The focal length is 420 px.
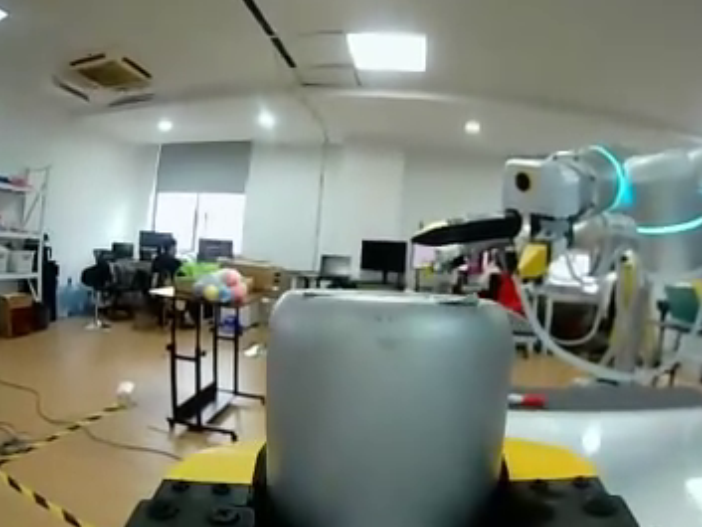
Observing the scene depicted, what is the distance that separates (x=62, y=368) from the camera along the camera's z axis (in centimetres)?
256.9

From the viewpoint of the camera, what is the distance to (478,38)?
270.8cm

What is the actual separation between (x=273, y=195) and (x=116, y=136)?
2421mm

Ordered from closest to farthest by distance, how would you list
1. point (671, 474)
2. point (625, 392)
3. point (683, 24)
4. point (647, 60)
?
point (671, 474), point (625, 392), point (683, 24), point (647, 60)

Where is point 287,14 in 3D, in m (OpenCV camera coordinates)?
(-0.483, -1.746, 2.580)

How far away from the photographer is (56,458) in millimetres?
1427

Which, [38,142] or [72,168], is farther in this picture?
[72,168]

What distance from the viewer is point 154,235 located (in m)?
4.989

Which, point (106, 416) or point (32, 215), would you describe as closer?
point (106, 416)

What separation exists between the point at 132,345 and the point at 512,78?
4233mm

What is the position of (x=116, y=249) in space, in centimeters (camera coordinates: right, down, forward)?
(-319.6, -18.3, 508.9)

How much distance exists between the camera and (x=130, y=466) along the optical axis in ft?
5.082

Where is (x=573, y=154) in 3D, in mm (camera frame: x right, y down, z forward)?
(293, -147, 490)

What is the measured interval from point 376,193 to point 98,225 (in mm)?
3636

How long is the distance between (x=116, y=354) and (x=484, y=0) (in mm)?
3896

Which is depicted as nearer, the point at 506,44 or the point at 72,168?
the point at 506,44

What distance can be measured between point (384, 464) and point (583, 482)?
43 mm

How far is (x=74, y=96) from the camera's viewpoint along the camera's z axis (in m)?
3.689

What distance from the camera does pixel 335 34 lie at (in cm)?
287.1

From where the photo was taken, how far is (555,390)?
66.5 cm

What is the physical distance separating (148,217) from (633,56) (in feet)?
18.708

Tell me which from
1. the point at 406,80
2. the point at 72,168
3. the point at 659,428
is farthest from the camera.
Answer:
the point at 72,168

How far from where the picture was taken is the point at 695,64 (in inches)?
85.09
